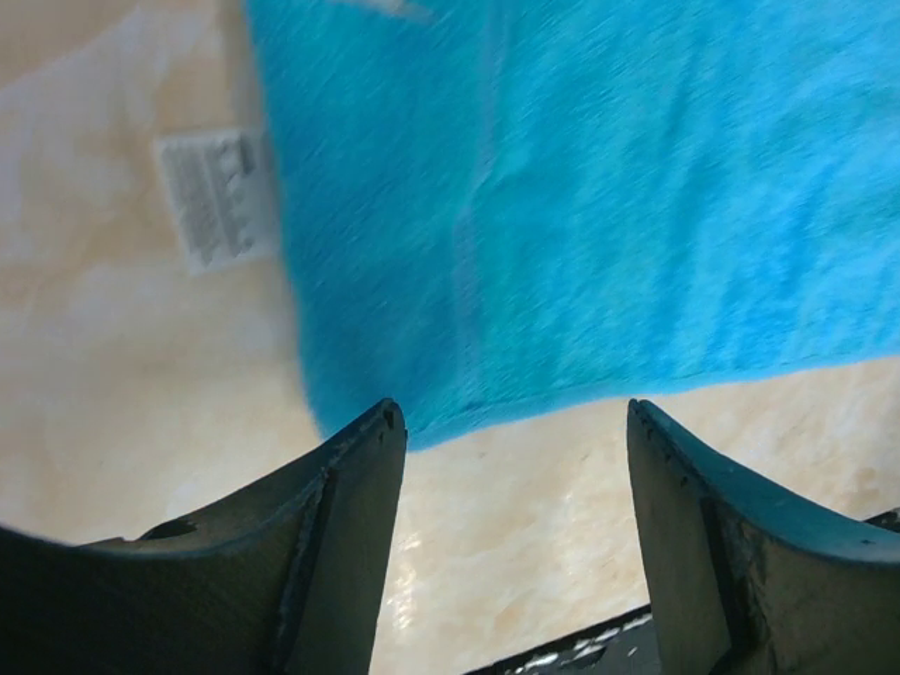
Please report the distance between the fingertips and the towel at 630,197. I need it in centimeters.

8.4

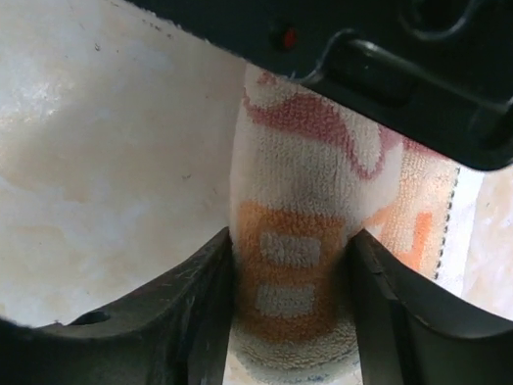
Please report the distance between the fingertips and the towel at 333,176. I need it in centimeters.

4.0

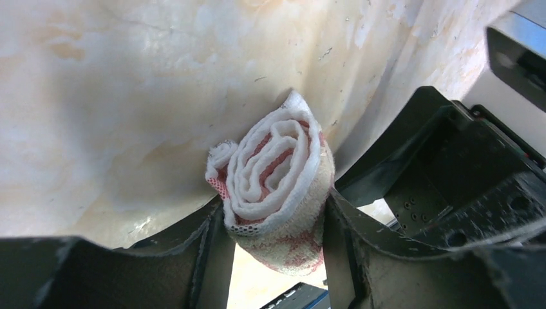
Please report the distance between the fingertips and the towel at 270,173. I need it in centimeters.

2.8

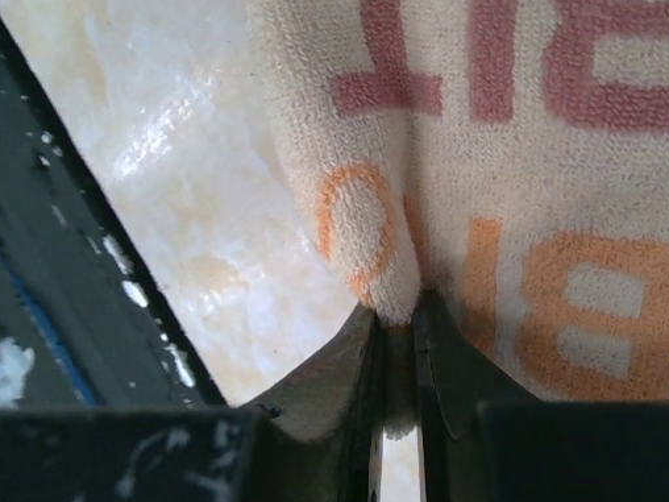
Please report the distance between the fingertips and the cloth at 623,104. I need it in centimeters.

7.3

